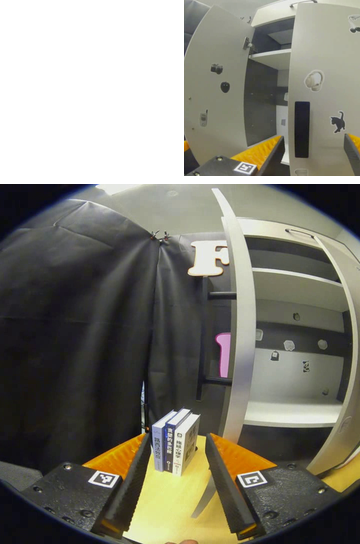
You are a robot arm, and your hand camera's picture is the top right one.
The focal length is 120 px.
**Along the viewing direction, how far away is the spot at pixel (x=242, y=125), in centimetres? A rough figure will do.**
48 cm.

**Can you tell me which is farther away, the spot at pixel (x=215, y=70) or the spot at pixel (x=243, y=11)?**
The spot at pixel (x=243, y=11).

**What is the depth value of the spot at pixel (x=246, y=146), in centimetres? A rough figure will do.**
48 cm.

